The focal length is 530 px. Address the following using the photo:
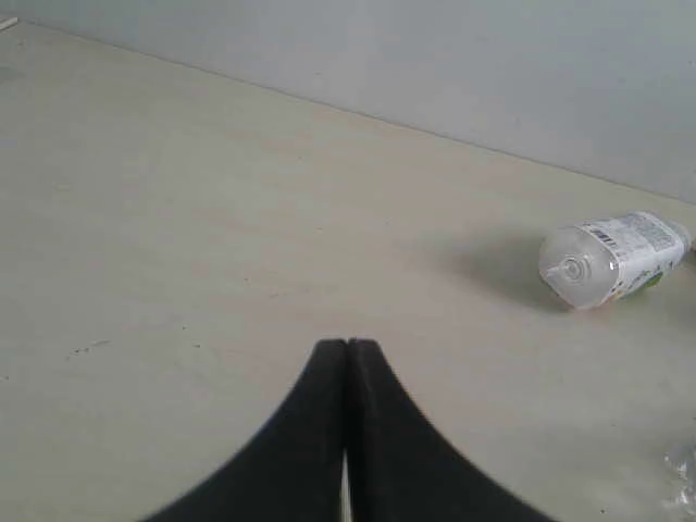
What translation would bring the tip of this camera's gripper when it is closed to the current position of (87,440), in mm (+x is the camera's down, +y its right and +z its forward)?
(68, -128, 146)

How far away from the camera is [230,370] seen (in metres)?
0.318

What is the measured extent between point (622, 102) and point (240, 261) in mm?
500

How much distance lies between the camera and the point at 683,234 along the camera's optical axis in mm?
477

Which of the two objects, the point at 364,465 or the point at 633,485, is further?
the point at 633,485

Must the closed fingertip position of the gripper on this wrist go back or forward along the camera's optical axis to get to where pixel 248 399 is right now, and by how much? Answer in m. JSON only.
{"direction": "forward", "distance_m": 0.186}

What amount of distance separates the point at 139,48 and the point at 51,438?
0.509 metres

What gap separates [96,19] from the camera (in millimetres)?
626

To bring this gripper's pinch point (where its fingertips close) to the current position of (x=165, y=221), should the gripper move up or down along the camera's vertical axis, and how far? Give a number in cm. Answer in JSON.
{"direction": "up", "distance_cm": 4.4}

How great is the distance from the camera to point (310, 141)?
1.888 ft

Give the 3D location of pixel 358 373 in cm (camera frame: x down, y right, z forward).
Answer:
(2.5, 0.2, 9.8)

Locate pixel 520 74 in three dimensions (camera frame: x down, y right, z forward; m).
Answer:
(-0.188, 0.202, 0.624)

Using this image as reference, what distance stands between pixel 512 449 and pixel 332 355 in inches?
10.33

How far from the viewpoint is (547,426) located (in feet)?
1.129

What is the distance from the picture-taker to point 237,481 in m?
0.065

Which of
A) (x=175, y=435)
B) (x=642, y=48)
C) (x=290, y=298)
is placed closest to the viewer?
(x=175, y=435)

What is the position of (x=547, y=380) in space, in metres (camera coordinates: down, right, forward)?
(0.100, 0.141, 0.377)

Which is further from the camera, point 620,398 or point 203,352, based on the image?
point 620,398

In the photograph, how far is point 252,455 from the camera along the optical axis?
7.2 centimetres

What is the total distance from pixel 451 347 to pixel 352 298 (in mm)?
78

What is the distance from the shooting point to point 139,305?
340 mm

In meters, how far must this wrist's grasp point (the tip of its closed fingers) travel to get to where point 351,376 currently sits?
0.024

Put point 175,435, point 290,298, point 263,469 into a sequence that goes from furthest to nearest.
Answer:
point 290,298 → point 175,435 → point 263,469

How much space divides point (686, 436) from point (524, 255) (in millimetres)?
190

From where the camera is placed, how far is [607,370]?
400 mm

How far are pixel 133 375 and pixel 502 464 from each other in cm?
21.7

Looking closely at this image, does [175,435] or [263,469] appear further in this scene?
[175,435]
